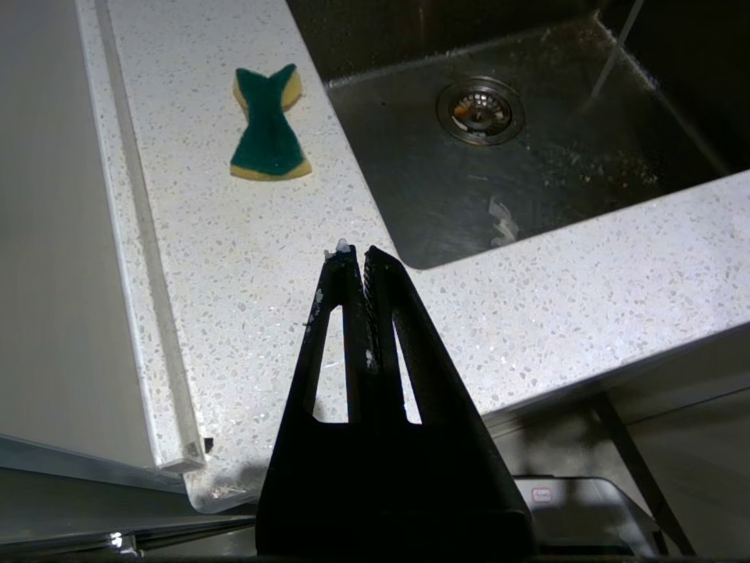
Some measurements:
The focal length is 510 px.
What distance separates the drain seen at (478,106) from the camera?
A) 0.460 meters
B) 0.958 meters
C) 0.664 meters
C
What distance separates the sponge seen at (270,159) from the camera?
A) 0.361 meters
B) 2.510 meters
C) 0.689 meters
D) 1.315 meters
A
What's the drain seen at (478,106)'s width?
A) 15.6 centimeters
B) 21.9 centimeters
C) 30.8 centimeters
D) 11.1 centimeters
D
